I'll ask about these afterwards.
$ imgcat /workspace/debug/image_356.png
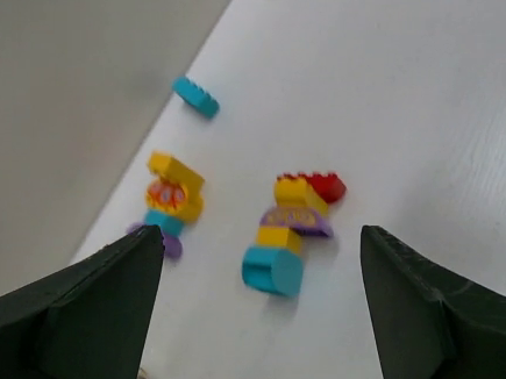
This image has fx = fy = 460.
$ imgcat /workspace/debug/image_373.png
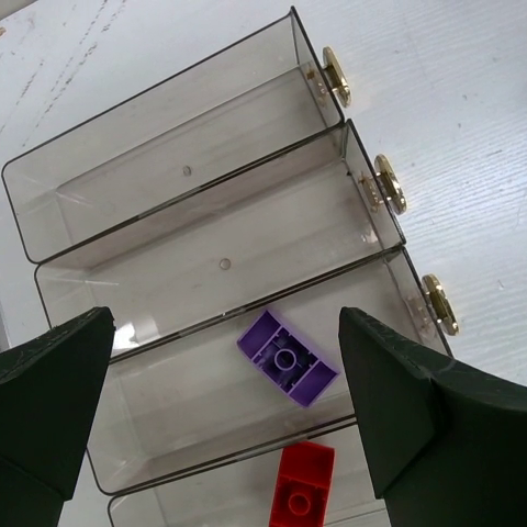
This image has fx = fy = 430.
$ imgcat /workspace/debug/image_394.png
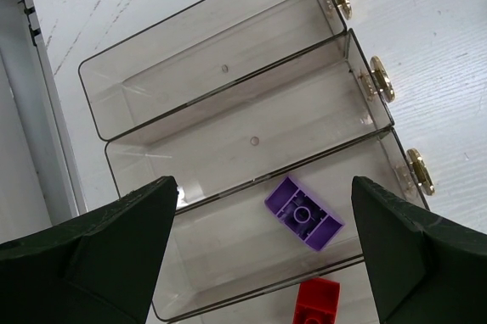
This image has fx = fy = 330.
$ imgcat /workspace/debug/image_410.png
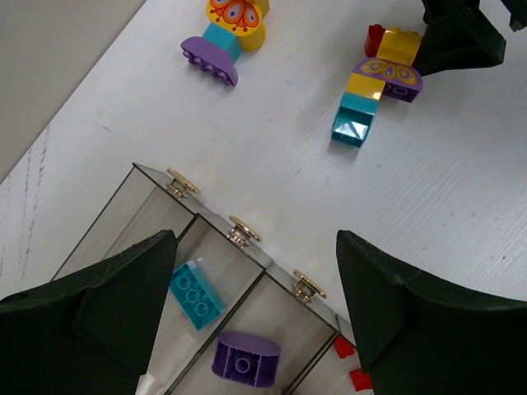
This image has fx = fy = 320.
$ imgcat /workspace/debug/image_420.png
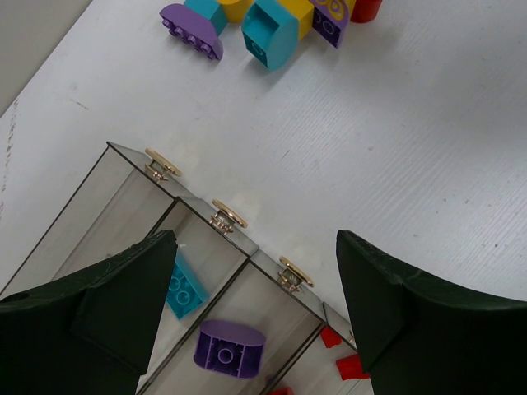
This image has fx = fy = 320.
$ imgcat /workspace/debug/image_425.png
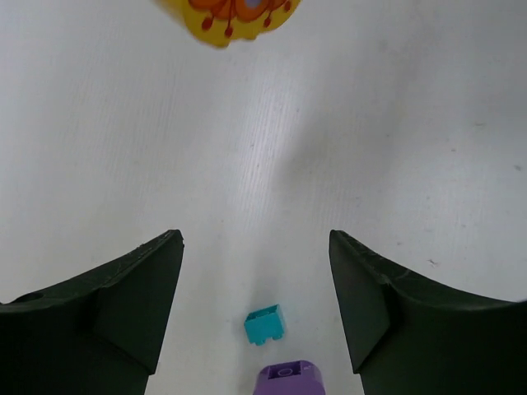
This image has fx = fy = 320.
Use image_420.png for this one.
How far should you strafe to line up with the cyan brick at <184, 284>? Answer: Estimate: 7.2 cm to the left.
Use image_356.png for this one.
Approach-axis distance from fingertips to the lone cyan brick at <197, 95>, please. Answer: The lone cyan brick at <197, 95>: 35.6 cm.
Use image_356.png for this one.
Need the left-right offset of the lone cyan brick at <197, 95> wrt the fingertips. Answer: 8.9 cm to the left, roughly.
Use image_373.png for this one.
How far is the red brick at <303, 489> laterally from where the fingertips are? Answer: Probably 4.5 cm to the right.
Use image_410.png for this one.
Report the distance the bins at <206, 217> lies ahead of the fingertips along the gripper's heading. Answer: About 9.1 cm, forward only.
